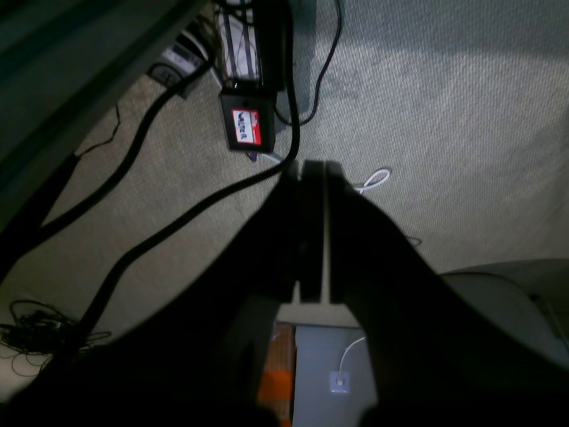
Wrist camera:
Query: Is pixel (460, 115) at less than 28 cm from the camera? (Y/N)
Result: N
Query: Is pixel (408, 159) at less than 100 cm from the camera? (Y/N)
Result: Y
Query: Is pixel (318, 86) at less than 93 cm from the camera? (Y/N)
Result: Y
